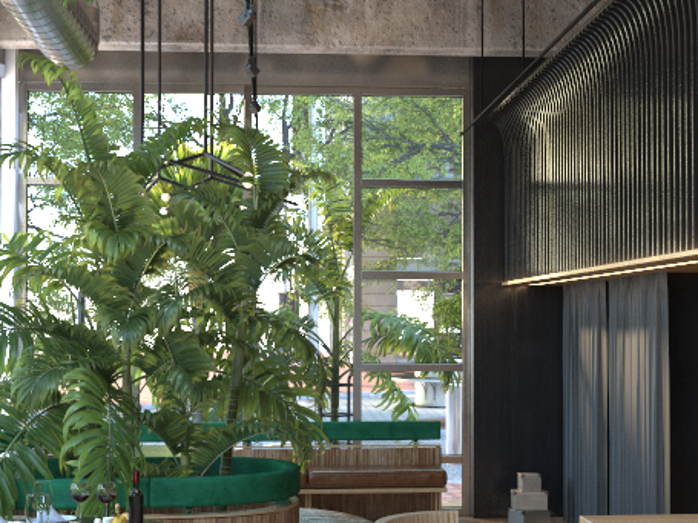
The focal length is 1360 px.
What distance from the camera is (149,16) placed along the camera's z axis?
36.6ft

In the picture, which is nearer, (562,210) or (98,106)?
(562,210)

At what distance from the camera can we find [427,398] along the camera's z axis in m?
12.0

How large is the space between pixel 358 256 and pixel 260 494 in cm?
452

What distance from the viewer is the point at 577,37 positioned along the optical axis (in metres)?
8.51

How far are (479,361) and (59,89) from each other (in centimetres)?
435

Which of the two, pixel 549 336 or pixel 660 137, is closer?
pixel 660 137

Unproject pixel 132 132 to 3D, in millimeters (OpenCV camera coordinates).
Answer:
(-1881, -1119, 11934)

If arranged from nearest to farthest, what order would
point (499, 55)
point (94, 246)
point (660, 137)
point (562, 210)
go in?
1. point (660, 137)
2. point (94, 246)
3. point (562, 210)
4. point (499, 55)

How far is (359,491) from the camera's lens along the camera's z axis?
11.3 meters

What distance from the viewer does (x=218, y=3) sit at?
36.8ft

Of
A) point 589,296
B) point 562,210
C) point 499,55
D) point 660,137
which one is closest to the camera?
point 660,137

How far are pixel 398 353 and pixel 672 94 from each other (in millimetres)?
5467

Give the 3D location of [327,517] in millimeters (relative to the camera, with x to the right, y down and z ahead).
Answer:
(-132, 1621, 8598)

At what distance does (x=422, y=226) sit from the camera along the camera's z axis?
12.1 m

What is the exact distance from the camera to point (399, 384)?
12.0m

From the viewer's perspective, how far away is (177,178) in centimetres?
1200

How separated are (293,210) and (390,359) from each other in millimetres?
1569

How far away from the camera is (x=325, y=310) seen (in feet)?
39.4

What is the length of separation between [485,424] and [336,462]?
52.6 inches

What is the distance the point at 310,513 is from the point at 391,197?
401cm

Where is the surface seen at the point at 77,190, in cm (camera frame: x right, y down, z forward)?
(-164, -43, 831)
